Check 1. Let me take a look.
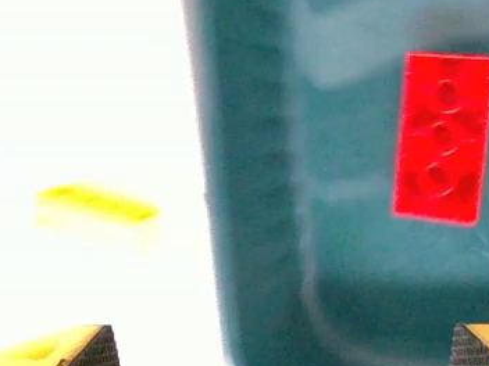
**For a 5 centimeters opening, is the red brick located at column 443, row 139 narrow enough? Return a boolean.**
True

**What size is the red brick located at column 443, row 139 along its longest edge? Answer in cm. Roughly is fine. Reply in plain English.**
Roughly 7 centimeters at its longest.

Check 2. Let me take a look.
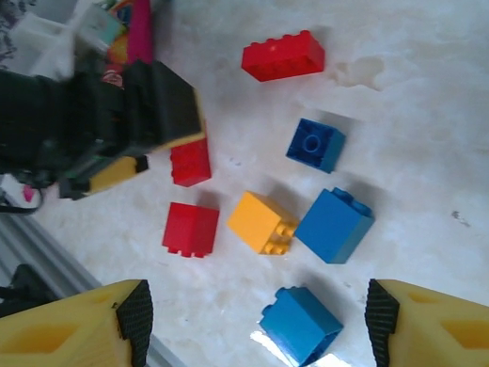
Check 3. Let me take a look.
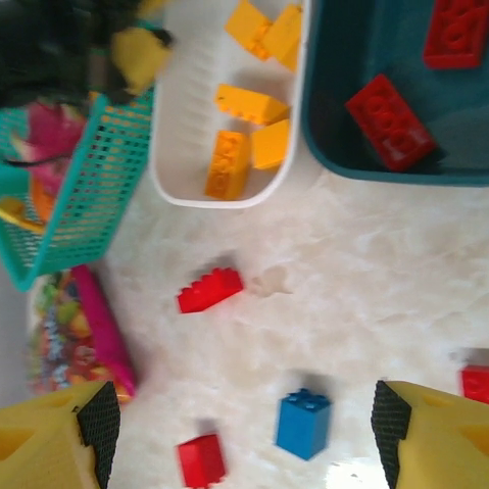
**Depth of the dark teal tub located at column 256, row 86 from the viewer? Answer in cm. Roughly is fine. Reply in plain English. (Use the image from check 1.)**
Roughly 23 centimeters.

